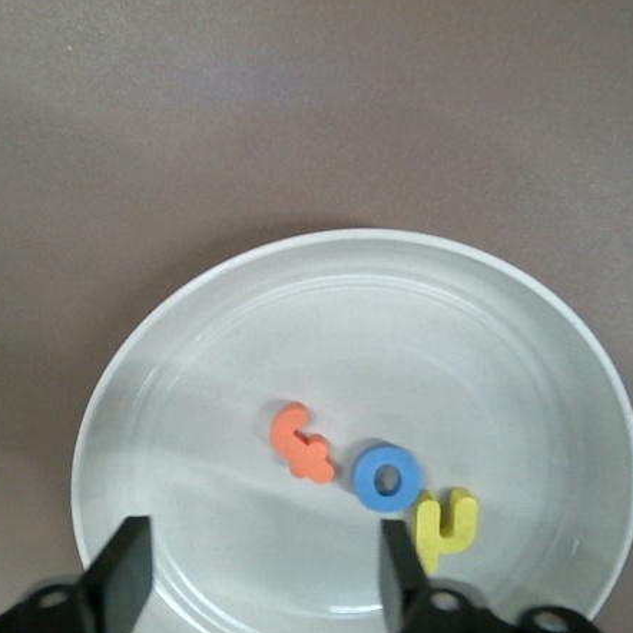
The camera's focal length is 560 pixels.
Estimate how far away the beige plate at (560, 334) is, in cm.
18.9
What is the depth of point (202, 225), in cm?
19.1
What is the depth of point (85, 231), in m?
0.19
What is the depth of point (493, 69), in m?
0.18
